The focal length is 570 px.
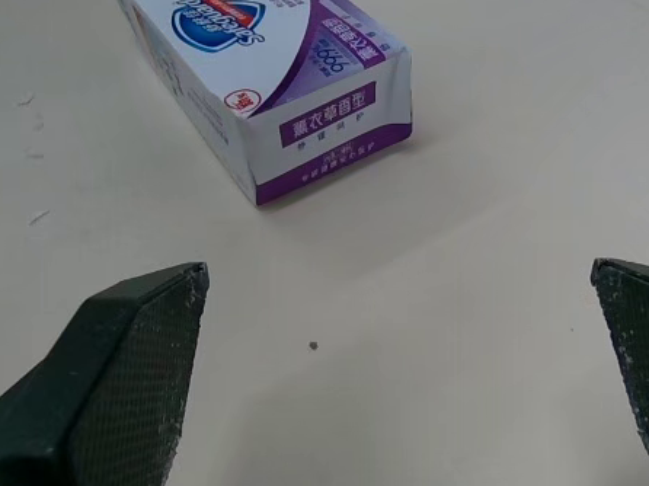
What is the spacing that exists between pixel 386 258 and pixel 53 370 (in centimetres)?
11.3

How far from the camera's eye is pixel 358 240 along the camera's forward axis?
0.172 meters

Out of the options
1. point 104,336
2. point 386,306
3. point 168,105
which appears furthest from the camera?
point 168,105

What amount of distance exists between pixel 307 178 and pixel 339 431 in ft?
0.278

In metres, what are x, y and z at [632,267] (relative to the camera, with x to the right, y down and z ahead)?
(0.050, 0.004, 0.090)

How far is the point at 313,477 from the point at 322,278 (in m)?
0.059

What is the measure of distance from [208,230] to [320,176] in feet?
0.130

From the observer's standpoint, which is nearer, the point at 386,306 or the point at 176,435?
the point at 176,435

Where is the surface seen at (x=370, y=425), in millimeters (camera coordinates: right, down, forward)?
(10, 41, 126)

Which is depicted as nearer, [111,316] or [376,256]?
[111,316]

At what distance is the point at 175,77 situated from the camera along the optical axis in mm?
202

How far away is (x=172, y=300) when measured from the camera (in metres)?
0.087

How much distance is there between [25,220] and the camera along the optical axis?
18.3 cm

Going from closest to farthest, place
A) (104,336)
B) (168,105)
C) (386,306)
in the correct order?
(104,336), (386,306), (168,105)

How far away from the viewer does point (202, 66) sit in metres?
0.172

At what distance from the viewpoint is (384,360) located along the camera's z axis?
140 mm

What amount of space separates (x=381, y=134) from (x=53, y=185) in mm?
111

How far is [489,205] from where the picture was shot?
0.582 feet

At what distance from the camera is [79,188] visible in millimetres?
192

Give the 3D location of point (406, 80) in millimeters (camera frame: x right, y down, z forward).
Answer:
(26, -51, 178)

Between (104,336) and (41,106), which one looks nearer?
(104,336)

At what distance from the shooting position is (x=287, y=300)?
0.158m

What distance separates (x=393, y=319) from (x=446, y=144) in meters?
0.076
